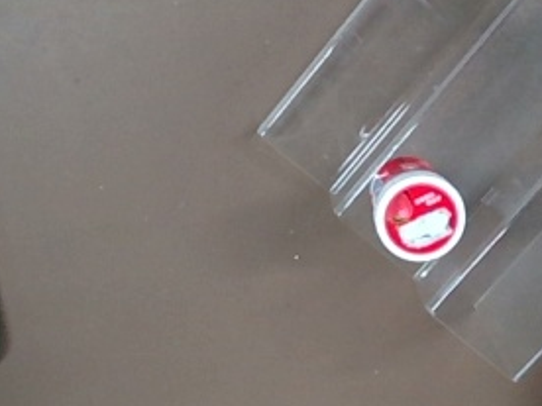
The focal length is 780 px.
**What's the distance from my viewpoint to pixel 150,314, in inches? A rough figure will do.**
About 26 inches

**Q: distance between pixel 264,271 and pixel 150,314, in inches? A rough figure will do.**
About 4 inches

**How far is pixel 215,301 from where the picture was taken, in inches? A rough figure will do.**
About 26 inches

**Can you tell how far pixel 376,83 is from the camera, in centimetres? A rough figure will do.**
About 60 centimetres

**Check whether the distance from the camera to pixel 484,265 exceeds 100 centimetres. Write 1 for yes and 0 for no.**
0

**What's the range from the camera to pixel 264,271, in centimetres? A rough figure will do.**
About 64 centimetres

